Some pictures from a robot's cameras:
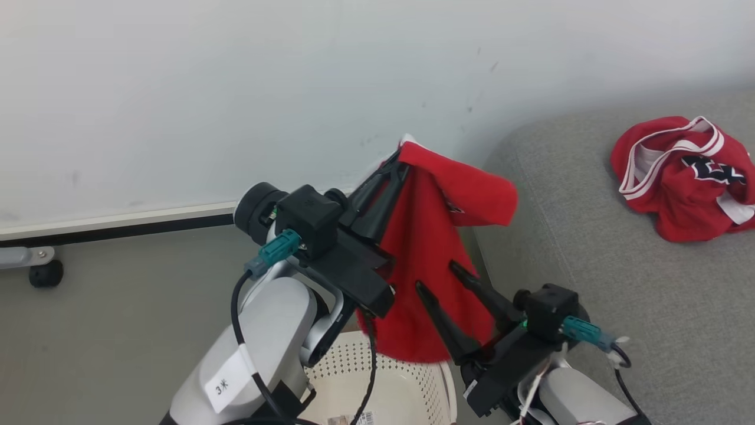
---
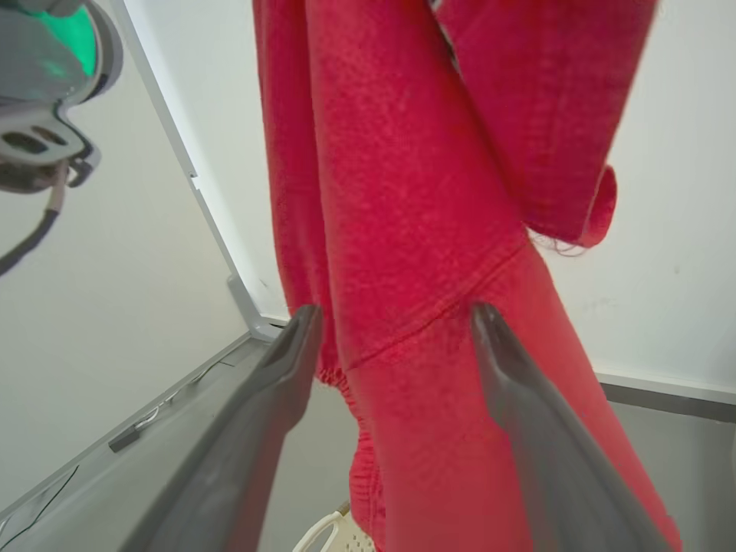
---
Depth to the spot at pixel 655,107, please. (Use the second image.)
~16.2 inches

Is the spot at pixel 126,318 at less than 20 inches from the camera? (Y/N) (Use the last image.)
N

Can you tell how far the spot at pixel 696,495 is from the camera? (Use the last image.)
~17.3 inches

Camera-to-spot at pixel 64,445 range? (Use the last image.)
~31.0 inches

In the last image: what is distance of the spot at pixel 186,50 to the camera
~32.6 inches

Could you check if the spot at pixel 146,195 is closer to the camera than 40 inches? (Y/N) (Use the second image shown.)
Y

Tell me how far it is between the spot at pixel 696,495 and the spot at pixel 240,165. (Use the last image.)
~40.4 inches

